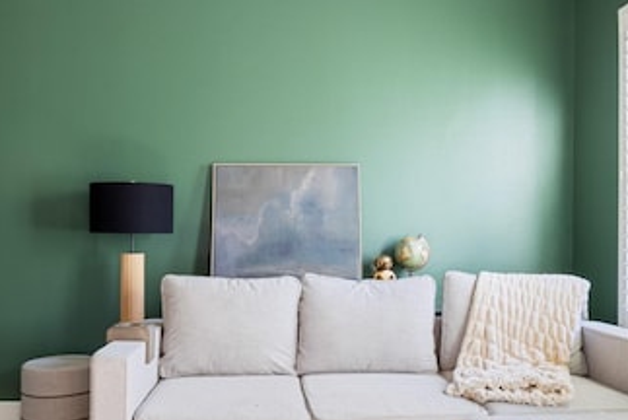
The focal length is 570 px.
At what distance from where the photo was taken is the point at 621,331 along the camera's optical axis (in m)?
2.66

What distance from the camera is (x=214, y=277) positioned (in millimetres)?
3135

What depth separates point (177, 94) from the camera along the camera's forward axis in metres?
3.36

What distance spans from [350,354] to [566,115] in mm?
2020

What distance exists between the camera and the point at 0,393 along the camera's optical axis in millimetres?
3201

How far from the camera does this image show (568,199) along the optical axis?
3.56 meters

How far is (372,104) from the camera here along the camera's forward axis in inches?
136

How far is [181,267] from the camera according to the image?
331 centimetres

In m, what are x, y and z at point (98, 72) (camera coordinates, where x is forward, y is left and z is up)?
(3.33, 1.26, 0.79)

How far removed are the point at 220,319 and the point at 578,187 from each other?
2.28 metres

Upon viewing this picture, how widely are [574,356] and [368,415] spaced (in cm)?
116

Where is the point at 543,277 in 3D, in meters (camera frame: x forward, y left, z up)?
(2.89, -1.13, -0.34)

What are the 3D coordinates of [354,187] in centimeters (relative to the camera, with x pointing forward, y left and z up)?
(336, -23, 12)

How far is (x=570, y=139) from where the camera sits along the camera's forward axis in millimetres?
3575

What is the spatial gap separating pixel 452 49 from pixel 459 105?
13.2 inches

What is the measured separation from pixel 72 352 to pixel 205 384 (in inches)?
46.4

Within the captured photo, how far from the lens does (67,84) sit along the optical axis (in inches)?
130

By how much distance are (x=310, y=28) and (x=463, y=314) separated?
6.07 ft
